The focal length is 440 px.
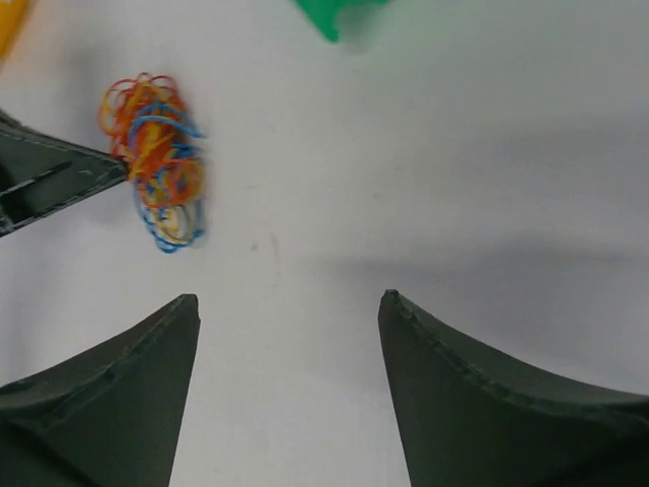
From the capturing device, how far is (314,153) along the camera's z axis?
23.8cm

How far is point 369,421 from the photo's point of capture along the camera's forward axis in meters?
0.22

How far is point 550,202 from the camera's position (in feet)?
0.58

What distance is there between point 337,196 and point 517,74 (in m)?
0.10

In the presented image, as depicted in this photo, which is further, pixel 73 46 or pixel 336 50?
pixel 73 46

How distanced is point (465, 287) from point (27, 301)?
472 mm

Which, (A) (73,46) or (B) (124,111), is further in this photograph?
(A) (73,46)

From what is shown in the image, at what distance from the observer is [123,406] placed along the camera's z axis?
79 millimetres

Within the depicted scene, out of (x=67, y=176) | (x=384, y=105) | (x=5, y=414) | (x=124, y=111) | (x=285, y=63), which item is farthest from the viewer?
(x=124, y=111)

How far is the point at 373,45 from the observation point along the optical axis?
0.22 metres

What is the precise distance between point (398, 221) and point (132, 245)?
226 millimetres

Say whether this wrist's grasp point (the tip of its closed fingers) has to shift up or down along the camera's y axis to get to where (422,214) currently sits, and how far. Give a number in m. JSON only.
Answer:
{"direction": "up", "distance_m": 0.032}

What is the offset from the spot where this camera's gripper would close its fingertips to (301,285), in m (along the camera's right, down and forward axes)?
(-0.001, 0.004, 0.096)

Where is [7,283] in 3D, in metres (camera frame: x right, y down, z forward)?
(-0.376, 0.047, 0.489)

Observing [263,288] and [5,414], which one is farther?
[263,288]

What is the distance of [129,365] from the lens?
8.4 cm

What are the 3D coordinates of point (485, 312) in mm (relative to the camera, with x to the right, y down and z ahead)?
(68, 30, 191)

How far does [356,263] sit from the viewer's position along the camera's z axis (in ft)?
0.74

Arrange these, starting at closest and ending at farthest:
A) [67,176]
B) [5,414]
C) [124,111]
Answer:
[5,414] → [67,176] → [124,111]

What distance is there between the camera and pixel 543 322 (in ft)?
0.59

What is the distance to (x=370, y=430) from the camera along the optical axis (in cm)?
22.3

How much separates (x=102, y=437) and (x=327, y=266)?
0.17 metres

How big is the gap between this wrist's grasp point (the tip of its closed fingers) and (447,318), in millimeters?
85

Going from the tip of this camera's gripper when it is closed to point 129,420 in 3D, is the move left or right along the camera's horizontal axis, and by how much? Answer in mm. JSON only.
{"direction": "left", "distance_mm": 26}

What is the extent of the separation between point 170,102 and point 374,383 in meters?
0.23

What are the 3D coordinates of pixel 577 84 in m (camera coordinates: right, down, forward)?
(0.094, -0.059, 0.170)
